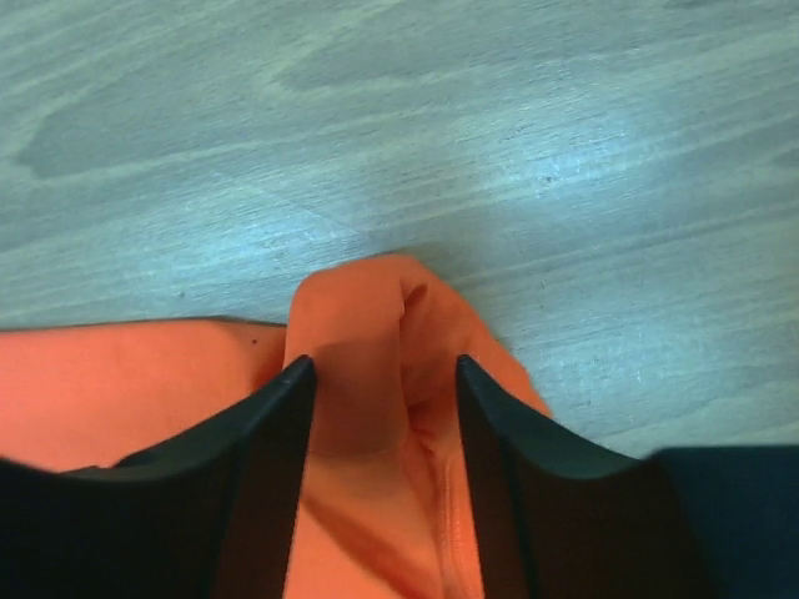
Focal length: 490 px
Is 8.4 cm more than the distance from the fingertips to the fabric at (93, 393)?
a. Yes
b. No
b. No

